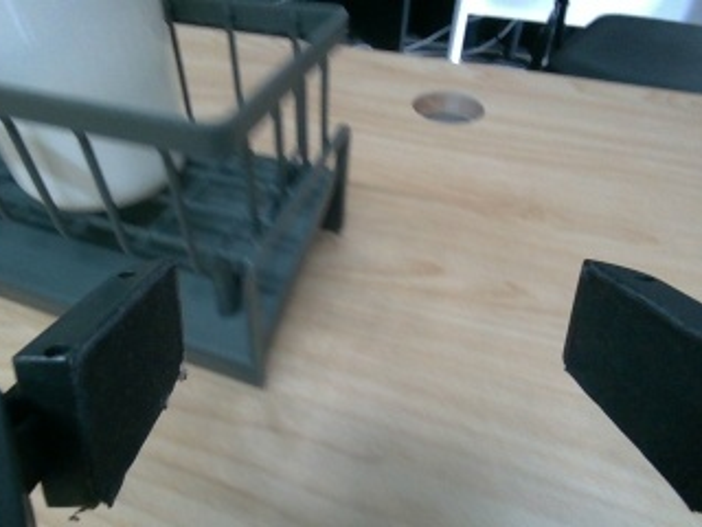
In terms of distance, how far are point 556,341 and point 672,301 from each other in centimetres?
12.2

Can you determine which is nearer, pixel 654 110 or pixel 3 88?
pixel 3 88

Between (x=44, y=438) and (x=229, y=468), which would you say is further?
(x=229, y=468)

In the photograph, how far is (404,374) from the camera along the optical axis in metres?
0.18

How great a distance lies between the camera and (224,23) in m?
0.19

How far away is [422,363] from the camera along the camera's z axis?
0.18 m

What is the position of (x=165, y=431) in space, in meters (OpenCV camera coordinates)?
(-0.063, 0.057, 0.159)

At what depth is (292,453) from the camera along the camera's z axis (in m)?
0.16

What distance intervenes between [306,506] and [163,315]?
0.09 metres

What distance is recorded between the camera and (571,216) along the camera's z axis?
0.25m

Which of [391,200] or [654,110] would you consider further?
[654,110]

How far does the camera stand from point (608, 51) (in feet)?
2.90

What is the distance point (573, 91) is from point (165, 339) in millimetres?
370

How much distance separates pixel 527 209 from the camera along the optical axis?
25.4 centimetres

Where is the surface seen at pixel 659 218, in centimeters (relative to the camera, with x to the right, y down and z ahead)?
(15.8, -2.3, 25.3)

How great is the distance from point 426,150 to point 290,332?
15.9cm

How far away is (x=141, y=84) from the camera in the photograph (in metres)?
0.16
